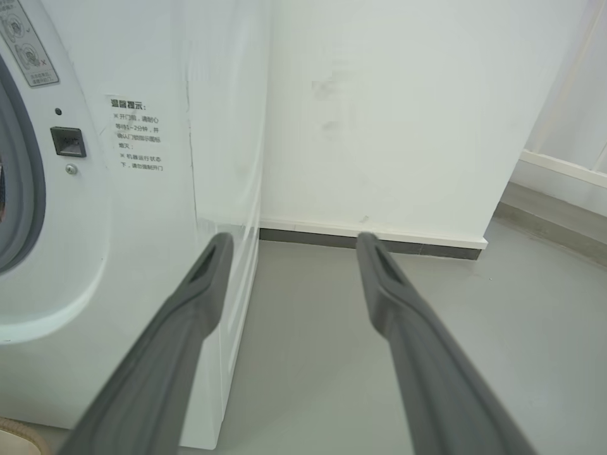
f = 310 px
Q: Tell me the distance from the viewpoint to the white wall seen at column 392, row 114. (in centimetres)
A: 79.2 centimeters
Q: Tell me the distance from the viewpoint to the white washing machine seen at column 139, row 209. (in centimetres)
A: 23.6 centimeters
Q: Tell me the distance from the viewpoint to the surface at column 327, row 166. (in centimetres)
A: 86.3 centimeters
Q: Tell me the distance from the viewpoint to the surface at column 205, row 42. (in centimetres)
A: 21.4 centimeters
Q: Tell me the distance from the viewpoint to the surface at column 453, row 301. (in centimetres)
A: 84.9 centimeters
Q: Tell me the distance from the viewpoint to the surface at column 176, row 244. (in centimetres)
A: 25.4 centimeters
Q: Give me the depth of the surface at column 569, row 363. (in centimetres)
A: 71.0 centimeters
Q: Not the pixel distance, the real one: how far is the white wall seen at column 392, row 114 from the white washing machine seen at column 139, row 209? (in centimetres)
A: 71.1 centimeters
